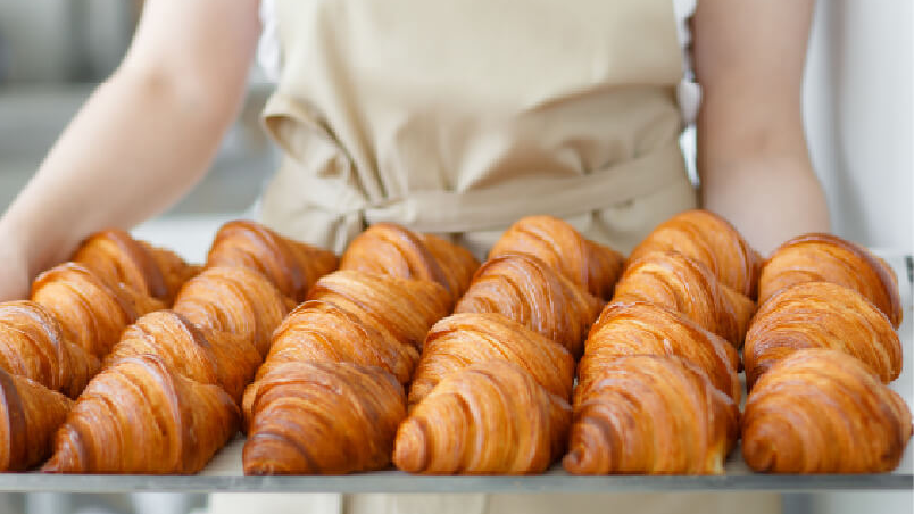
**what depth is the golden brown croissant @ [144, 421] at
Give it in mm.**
I'd estimate 836 millimetres.

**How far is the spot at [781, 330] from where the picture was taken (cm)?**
Maybe 90.6 centimetres.

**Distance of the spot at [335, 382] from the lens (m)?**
Its depth is about 0.846 metres.

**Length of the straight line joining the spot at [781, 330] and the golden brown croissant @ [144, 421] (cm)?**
I'd say 38.8 centimetres.

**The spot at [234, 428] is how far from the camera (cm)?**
The camera is 88.5 centimetres from the spot at [234, 428].

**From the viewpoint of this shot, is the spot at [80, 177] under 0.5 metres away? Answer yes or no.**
No.

